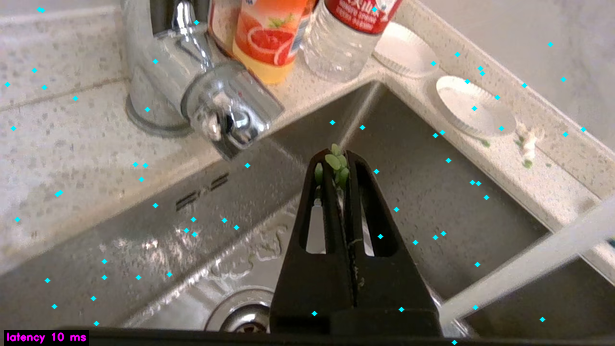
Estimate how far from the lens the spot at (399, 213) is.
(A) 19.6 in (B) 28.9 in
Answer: (A) 19.6 in
